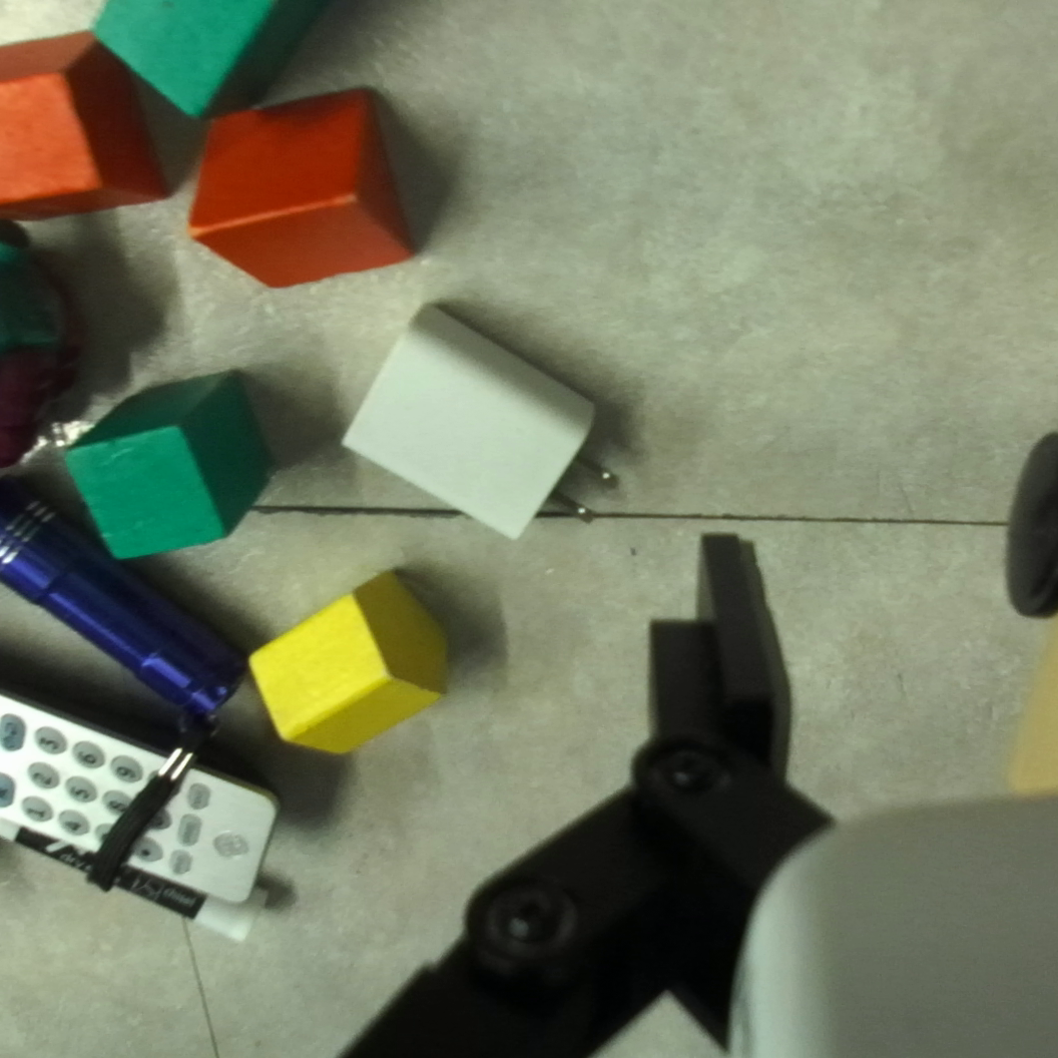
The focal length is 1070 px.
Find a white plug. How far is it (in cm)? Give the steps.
Position in the image: (472, 426)
Opposite edges: (381, 371), (563, 475)
Size in pixels = √((563 − 381)² + (475 − 371)²) = 210 px
Actual size ≈ 5.2 cm
Depth = focal length × actual size ÷ size in pixels = 1070 × 5.2 ÷ 210 = 26.5 cm
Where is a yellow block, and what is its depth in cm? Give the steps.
Position in the image: (352, 670)
Opposite edges: (273, 720), (434, 621)
Size in pixels = √((434 − 273)² + (720 − 621)²) = 189 px
Actual size ≈ 5.3 cm
Depth = focal length × actual size ÷ size in pixels = 1070 × 5.3 ÷ 189 = 30.0 cm
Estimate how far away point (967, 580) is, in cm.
31.1
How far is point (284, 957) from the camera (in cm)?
39.7
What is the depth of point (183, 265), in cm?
28.0
